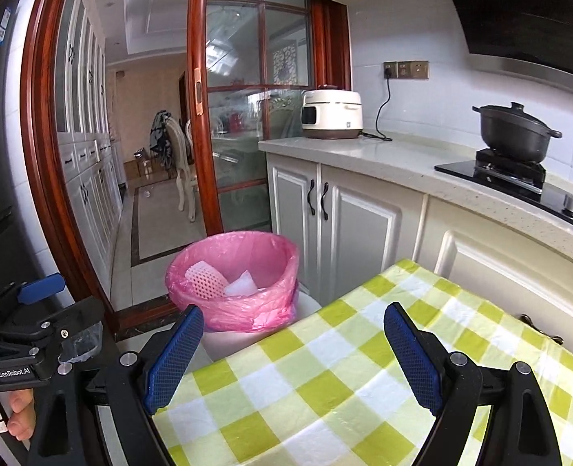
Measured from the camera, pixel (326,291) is 96.7 cm away.
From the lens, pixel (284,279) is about 38.4 cm away.
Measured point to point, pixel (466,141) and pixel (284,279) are 95.2 cm apart.
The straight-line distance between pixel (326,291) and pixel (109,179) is 256.1 cm.
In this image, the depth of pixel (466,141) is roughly 78.9 cm.
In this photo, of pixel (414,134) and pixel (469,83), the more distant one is pixel (414,134).
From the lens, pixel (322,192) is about 81.5 cm away.
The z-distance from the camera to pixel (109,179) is 220.3 cm.
